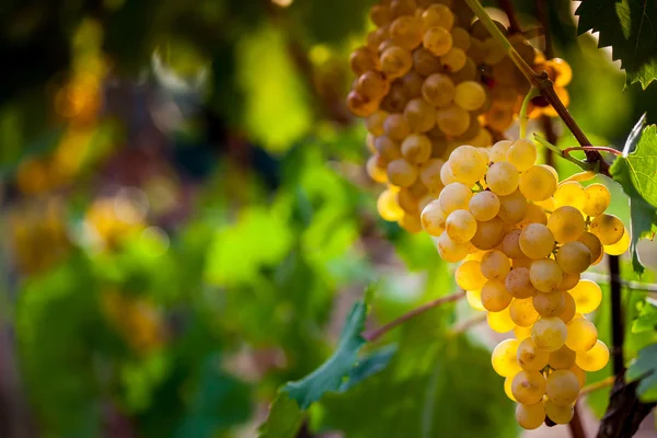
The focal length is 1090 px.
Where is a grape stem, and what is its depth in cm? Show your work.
Position in the image: (410, 315)
Edge pixels: (362, 337), (464, 291)
Apparent size = sqrt((464 - 362)^2 + (337 - 291)^2) = 112 px
Actual size ≈ 6.4 cm
Distance = focal length * actual size / apparent size = 1090 * 6.4 / 112 = 62.3 cm
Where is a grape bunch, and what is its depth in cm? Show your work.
Position in the image: (528, 266)
Edge pixels: (495, 143), (569, 419)
Apparent size = sqrt((569 - 495)^2 + (419 - 143)^2) = 286 px
Actual size ≈ 12.5 cm
Distance = focal length * actual size / apparent size = 1090 * 12.5 / 286 = 47.6 cm
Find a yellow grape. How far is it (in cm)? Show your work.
Position in the image: (566, 223)
Edge pixels: (563, 206), (568, 241)
Apparent size = sqrt((568 - 563)^2 + (241 - 206)^2) = 35 px
Actual size ≈ 1.5 cm
Distance = focal length * actual size / apparent size = 1090 * 1.5 / 35 = 46.7 cm
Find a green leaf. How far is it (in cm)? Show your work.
Position in the image: (333, 362)
Edge pixels: (300, 405), (366, 304)
Apparent size = sqrt((366 - 300)^2 + (405 - 304)^2) = 121 px
Actual size ≈ 6.3 cm
Distance = focal length * actual size / apparent size = 1090 * 6.3 / 121 = 56.8 cm
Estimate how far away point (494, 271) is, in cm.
47.8
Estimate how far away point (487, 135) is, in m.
0.550
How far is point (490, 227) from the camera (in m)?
0.479
